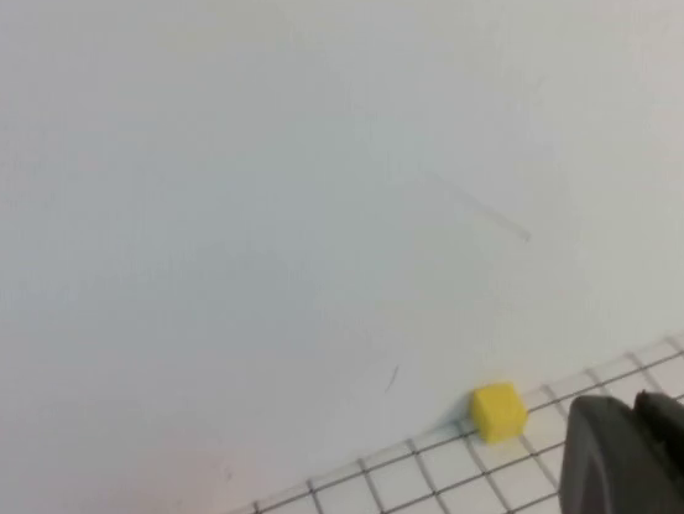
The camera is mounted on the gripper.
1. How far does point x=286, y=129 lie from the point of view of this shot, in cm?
43.1
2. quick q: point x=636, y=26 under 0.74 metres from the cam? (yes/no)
yes
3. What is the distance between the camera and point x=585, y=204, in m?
0.593
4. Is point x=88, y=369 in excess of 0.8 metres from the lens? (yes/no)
no
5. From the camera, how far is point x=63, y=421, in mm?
490
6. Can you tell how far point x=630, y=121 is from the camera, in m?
0.557
